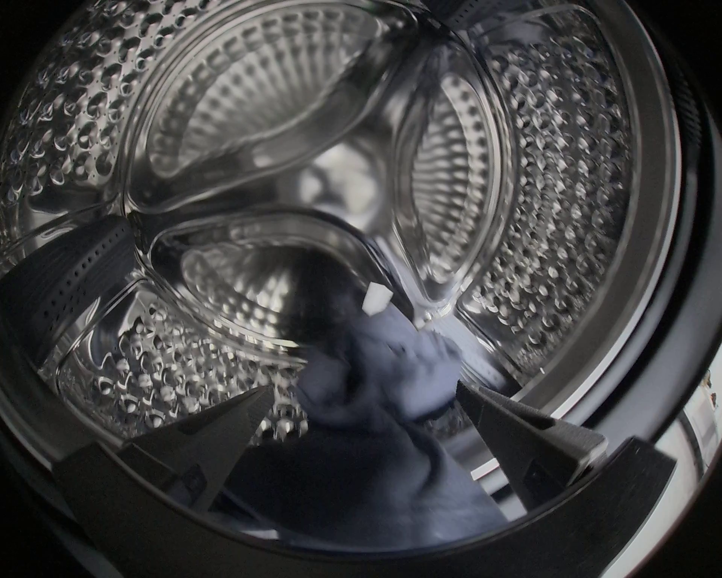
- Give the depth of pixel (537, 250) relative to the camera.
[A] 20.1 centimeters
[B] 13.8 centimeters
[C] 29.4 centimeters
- [A]
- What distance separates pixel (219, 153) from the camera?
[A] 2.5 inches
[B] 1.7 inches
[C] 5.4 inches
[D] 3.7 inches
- [C]
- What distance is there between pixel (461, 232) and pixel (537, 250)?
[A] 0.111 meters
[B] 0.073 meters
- [A]
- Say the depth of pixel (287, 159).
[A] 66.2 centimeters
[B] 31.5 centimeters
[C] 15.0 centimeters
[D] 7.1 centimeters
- [C]
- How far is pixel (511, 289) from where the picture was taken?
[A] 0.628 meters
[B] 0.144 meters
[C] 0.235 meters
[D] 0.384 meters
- [C]
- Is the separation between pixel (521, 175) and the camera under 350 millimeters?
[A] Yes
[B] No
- [A]
